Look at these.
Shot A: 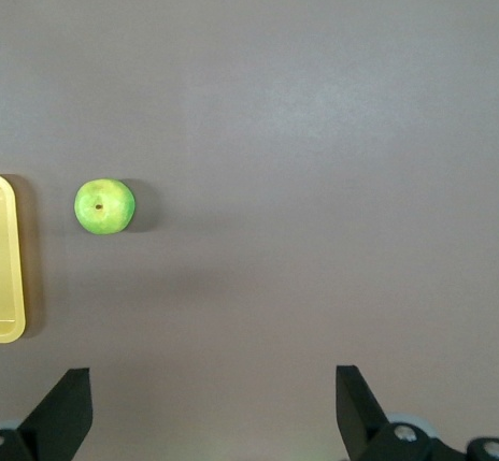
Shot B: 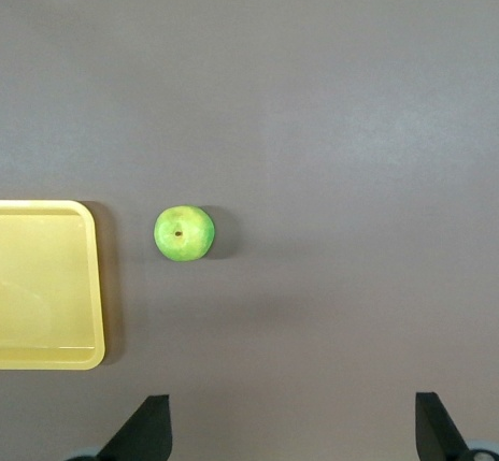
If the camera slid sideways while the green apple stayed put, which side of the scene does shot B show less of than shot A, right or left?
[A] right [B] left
A

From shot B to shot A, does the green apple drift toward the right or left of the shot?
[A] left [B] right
A

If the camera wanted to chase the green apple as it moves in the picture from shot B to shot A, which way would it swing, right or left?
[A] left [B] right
A

